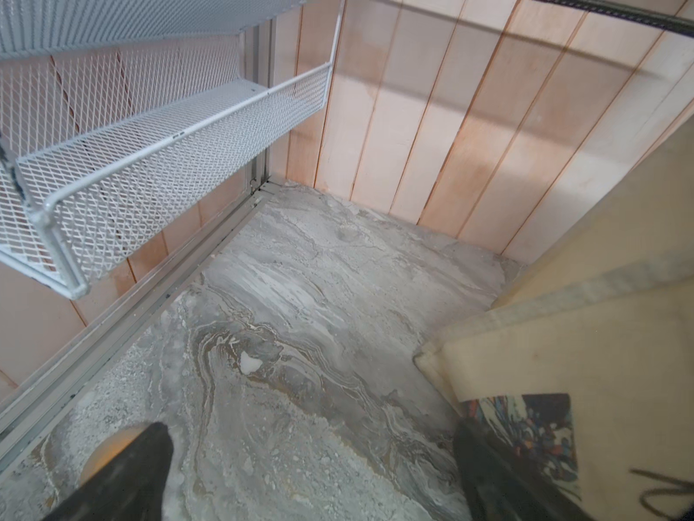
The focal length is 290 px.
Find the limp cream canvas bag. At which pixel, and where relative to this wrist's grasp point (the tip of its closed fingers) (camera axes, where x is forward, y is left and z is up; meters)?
(648, 292), offset (0.050, -0.142, 0.039)

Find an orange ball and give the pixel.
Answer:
(103, 455)

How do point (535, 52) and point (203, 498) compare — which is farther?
point (535, 52)

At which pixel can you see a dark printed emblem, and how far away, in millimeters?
(535,429), 165 millimeters

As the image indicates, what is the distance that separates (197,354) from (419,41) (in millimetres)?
415

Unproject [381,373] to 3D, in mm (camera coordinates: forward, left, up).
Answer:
(280, -31, -100)

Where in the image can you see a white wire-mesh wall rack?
(129,149)

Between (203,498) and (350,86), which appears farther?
(350,86)

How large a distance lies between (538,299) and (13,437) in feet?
1.183

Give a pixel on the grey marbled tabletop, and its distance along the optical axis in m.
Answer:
(287, 316), 0.300 m

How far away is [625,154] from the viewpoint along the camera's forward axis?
0.383 m

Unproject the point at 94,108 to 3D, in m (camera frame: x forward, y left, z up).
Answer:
(0.202, 0.192, 0.108)

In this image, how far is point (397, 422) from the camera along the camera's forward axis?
25.2 cm

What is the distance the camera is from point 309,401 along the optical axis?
24.6 cm

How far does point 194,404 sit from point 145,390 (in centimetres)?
4.2

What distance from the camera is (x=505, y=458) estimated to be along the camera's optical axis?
3.05 inches

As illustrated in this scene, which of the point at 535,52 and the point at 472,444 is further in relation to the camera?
the point at 535,52

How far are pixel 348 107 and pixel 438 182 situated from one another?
0.168 metres

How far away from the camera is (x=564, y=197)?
0.421 meters

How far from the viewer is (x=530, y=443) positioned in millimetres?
165

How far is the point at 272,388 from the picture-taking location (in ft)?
0.804

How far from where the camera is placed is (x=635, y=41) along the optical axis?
0.334 metres
